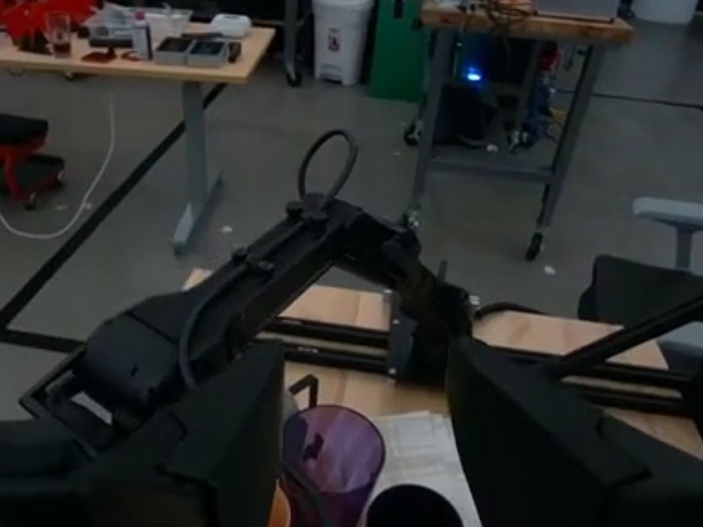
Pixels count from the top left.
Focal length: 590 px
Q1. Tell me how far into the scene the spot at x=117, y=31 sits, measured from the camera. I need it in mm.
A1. 2422 millimetres

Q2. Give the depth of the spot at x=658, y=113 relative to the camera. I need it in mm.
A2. 4727 millimetres

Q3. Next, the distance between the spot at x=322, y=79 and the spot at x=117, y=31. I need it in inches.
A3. 104.8 inches

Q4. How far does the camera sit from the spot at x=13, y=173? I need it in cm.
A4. 281.8 centimetres

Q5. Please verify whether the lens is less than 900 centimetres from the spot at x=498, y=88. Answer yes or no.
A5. yes

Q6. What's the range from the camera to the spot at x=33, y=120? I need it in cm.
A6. 286.9 centimetres

